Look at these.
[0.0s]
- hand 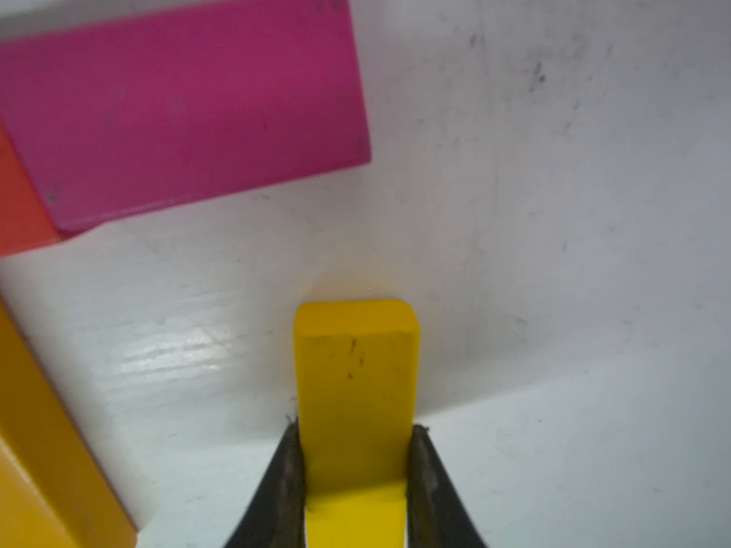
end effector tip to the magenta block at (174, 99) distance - 9 cm.
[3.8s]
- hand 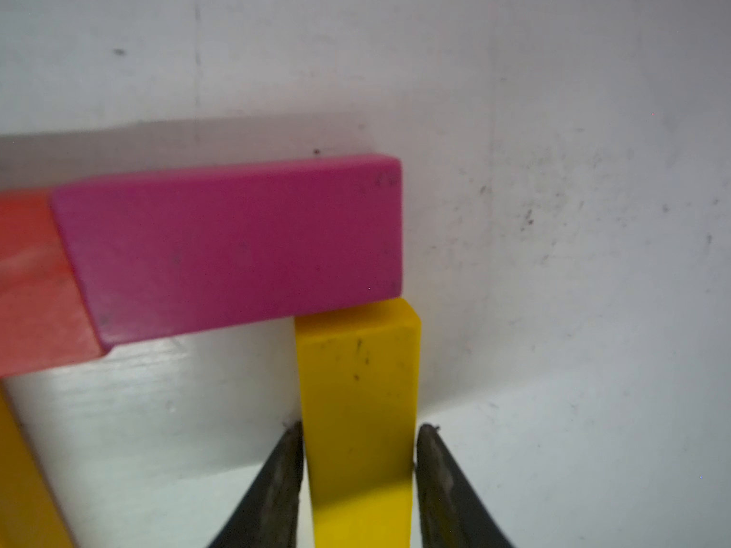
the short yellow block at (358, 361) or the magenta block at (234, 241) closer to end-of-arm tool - The short yellow block.
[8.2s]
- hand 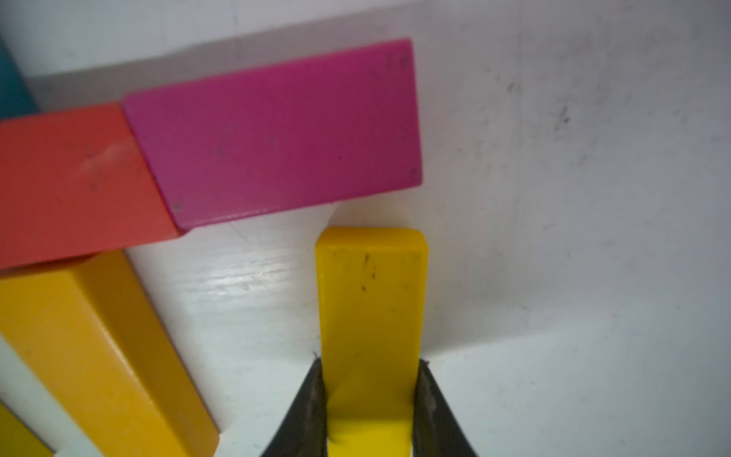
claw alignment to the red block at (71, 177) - Left 6 cm and up 7 cm.
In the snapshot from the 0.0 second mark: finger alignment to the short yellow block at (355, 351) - Right 0 cm and up 4 cm.
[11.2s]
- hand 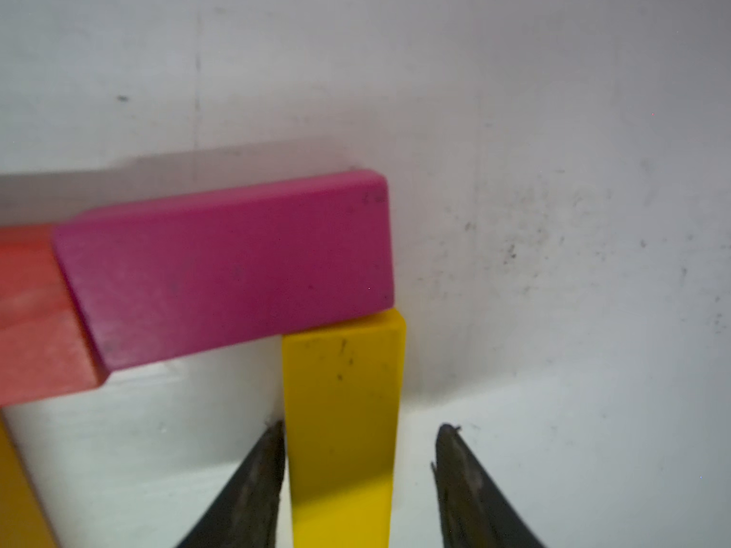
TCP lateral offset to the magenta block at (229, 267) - Left 2 cm.
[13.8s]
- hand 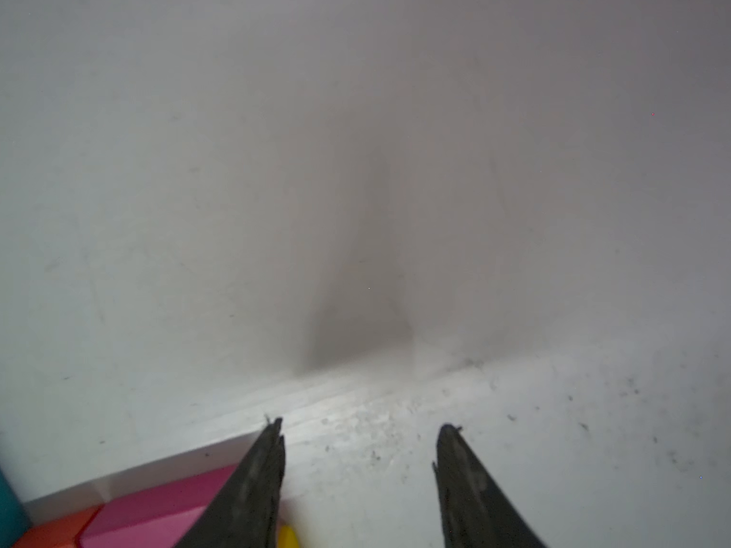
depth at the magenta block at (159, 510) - 11 cm.
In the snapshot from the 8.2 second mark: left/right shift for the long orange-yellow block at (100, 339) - Left 7 cm.
